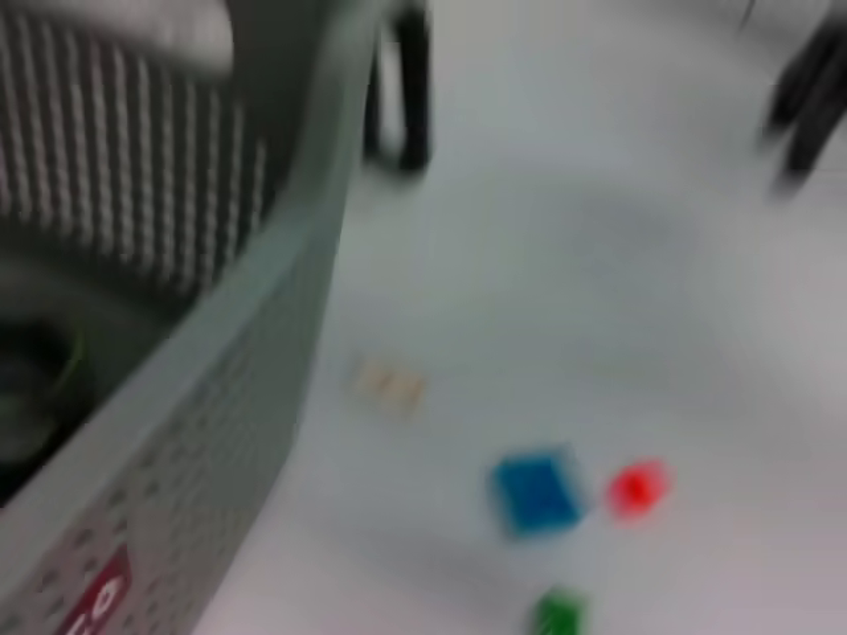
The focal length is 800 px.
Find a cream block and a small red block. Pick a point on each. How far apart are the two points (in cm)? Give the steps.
Cream block: at (391, 384), depth ≈ 38.5 cm
Small red block: at (635, 488), depth ≈ 37.1 cm
Offset across the image ≈ 12.2 cm
Depth offset = 38.5 − 37.1 = 1.4 cm
Straight-line distance = √(offset across the image² + depth offset²) = √(12.2² + 1.4²) = 12.3 cm
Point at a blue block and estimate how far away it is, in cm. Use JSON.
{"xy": [536, 494], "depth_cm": 35.3}
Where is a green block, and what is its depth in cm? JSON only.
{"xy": [559, 615], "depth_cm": 31.4}
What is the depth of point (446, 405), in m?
0.390
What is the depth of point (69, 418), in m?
0.318
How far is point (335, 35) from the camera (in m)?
0.196
